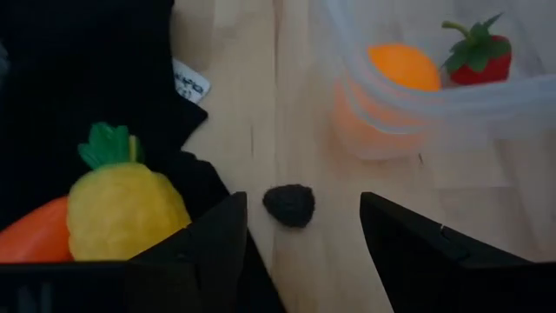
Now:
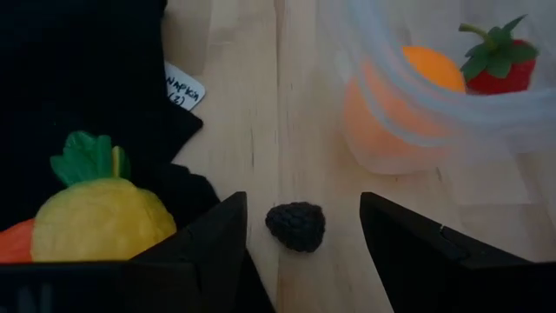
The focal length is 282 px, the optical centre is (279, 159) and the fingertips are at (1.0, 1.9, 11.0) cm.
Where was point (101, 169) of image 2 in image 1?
[120, 154]
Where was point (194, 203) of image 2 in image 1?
[200, 185]
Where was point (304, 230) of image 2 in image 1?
[297, 209]
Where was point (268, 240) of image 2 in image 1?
[265, 217]
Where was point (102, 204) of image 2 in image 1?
[123, 184]
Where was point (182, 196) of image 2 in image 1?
[189, 179]
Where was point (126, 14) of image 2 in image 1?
[138, 16]
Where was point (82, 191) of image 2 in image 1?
[106, 173]
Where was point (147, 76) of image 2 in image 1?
[157, 73]
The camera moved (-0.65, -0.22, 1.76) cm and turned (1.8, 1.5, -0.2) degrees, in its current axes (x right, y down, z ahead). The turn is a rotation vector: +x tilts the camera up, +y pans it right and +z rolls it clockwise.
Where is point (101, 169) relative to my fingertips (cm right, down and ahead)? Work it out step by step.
Same point in image 1: (120, 154)
Lens distortion: small
Corrected for the turn = (120, 154) rotated by (-1.8, -1.5, 0.2) degrees = (110, 162)
Disparity in x = 110 - 101 = 9 px, too small to triangulate
Estimated depth ≈ 11.3 cm
Right of the camera = (x - centre x) × depth / focal length = (101 - 279) × 11.3 / 282 = -7.1 cm
Down from the camera = (y - centre y) × depth / focal length = (169 - 159) × 11.3 / 282 = 0.4 cm
Offset = (right, down, depth) - fingertips = (-7.1, 0.4, 11.3) - (1.0, 1.9, 11.0) = (-8.1, -1.5, 0.3) cm
Would the fingertips close on that exact spot? no
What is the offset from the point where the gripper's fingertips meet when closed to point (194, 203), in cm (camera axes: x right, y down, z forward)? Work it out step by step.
Same point in image 1: (200, 185)
Lens distortion: small, but there's too little parallax to triangulate reliably
Estimated depth ≈ 13.4 cm
Right of the camera = (x - centre x) × depth / focal length = (194 - 279) × 13.4 / 282 = -4.0 cm
Down from the camera = (y - centre y) × depth / focal length = (203 - 159) × 13.4 / 282 = 2.1 cm
Offset = (right, down, depth) - fingertips = (-4.0, 2.1, 13.4) - (1.0, 1.9, 11.0) = (-5.0, 0.2, 2.4) cm
Would the fingertips close on that exact spot? no
